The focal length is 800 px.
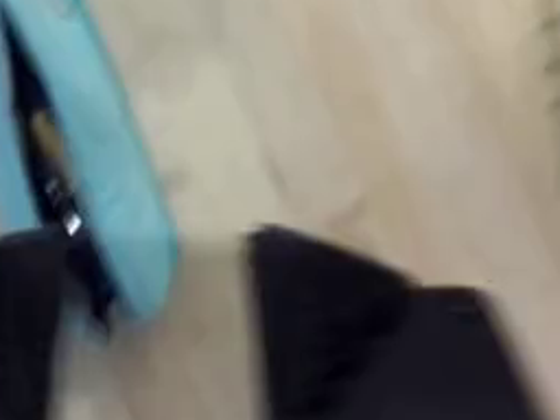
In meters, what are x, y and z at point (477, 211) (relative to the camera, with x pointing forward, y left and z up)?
(0.496, -0.114, 0.000)

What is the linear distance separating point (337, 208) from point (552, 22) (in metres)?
0.171

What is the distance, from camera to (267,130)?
0.470m

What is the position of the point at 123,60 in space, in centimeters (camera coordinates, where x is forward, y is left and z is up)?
(45.3, 9.0, 8.7)

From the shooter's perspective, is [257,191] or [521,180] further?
[521,180]

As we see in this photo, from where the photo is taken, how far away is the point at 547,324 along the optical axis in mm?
505

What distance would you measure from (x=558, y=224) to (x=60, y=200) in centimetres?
29.5

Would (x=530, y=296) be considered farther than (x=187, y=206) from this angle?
Yes

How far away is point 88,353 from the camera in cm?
44.8

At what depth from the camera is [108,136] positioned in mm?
373

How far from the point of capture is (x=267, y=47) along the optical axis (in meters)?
0.471

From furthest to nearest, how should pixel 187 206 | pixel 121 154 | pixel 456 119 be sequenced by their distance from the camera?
pixel 456 119 → pixel 187 206 → pixel 121 154

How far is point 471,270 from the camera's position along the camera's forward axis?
49.5 cm

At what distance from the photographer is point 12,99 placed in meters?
0.389

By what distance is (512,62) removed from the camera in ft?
1.647

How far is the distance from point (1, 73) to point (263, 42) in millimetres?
159

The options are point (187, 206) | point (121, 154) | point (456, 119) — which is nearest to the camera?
point (121, 154)

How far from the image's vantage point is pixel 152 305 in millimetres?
399

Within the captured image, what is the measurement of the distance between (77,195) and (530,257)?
0.273m

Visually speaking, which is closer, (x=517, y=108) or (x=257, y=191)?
(x=257, y=191)

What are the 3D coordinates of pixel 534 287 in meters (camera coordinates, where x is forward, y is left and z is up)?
(0.503, -0.147, -0.045)

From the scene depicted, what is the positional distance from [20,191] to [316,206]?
6.77 inches

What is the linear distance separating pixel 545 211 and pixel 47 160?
0.294 metres
